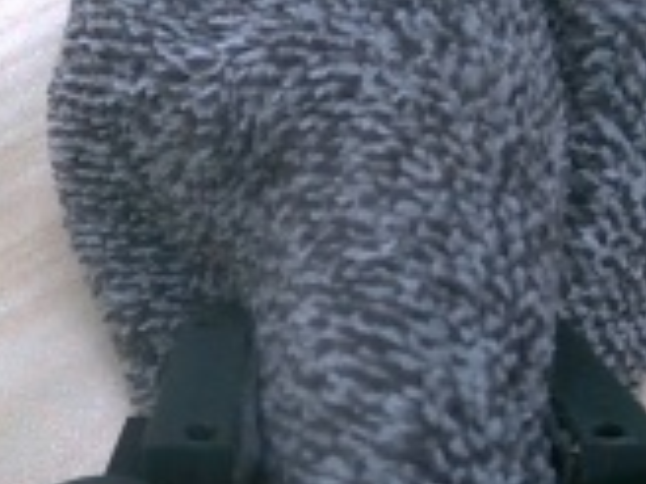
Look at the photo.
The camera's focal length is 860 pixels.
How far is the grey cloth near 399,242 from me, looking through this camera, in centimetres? 7.5 cm
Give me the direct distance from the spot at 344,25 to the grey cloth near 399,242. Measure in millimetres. 23 mm
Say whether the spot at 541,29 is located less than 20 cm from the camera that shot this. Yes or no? yes
